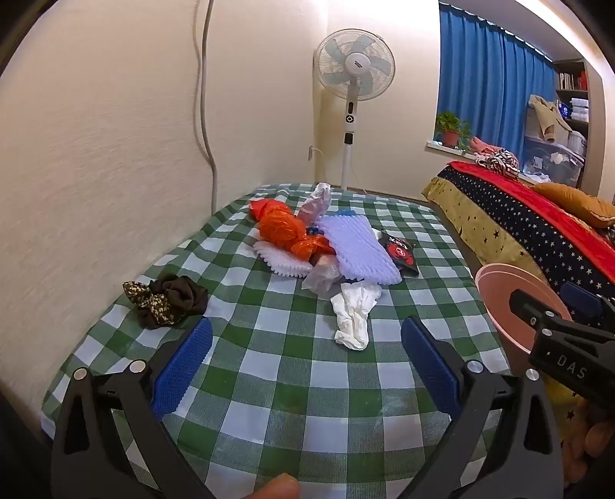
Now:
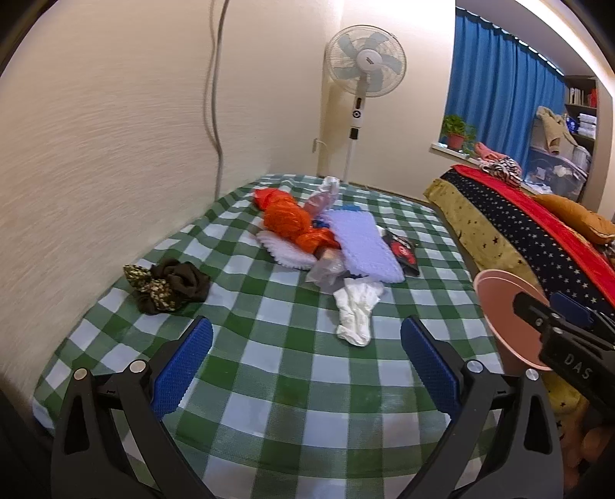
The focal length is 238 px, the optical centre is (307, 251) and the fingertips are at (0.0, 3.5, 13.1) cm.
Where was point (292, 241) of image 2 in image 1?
[287, 249]
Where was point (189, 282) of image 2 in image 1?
[187, 295]
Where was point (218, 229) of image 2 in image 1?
[215, 243]
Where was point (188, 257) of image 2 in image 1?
[186, 272]
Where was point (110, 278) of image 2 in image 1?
[112, 297]
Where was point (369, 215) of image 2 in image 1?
[364, 219]
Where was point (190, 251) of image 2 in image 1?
[188, 265]
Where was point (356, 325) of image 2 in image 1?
[354, 330]
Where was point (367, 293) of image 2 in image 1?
[363, 296]
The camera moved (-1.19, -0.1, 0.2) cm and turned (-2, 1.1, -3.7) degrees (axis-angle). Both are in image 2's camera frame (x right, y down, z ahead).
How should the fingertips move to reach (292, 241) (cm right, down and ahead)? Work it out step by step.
Same point in image 1: (287, 249)
Lens distortion: small
Without the rotation = (287, 249) rotated by (2, -1.1, 3.7) degrees = (283, 239)
Shift in x = 283 - 292 = -9 px, too small to triangulate
Depth ≈ 31.2 cm
Right of the camera = (x - centre x) · depth / focal length = (292 - 307) · 31.2 / 238 = -2.0 cm
Down from the camera = (y - centre y) · depth / focal length = (241 - 251) · 31.2 / 238 = -1.3 cm
Offset = (right, down, depth) - fingertips = (-2.0, -1.3, 31.2) - (0.0, 3.5, 13.1) = (-2.0, -4.8, 18.1) cm
Would the fingertips close on that exact spot? no
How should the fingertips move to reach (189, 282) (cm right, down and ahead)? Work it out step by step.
Same point in image 1: (187, 295)
Lens distortion: too large to triangulate
Depth ≈ 20.3 cm
Right of the camera ≈ -11.2 cm
Down from the camera ≈ 2.9 cm
Offset = (right, down, depth) - fingertips = (-11.2, 2.9, 20.3) - (0.0, 3.5, 13.1) = (-11.2, -0.6, 7.2) cm
Would the fingertips close on that exact spot? no
